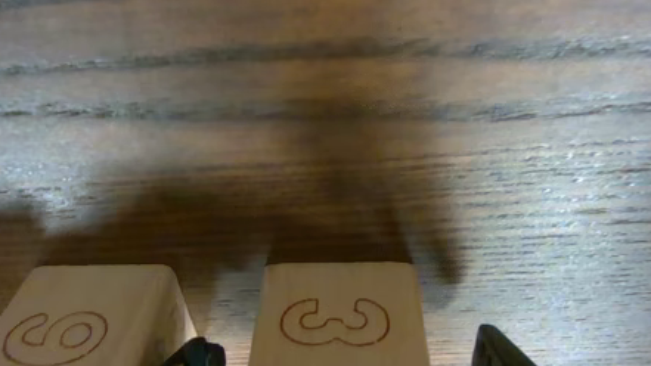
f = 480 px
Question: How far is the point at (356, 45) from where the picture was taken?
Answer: Its depth is about 2.7 in.

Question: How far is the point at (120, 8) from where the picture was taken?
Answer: Its depth is about 2.6 in.

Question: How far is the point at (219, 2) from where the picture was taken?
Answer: Its depth is about 2.6 in.

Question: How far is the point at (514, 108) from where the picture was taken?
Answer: Its depth is about 2.9 in.

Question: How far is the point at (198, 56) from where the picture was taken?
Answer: Its depth is about 2.8 in.

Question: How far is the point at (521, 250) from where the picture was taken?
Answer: Its depth is about 3.6 in.

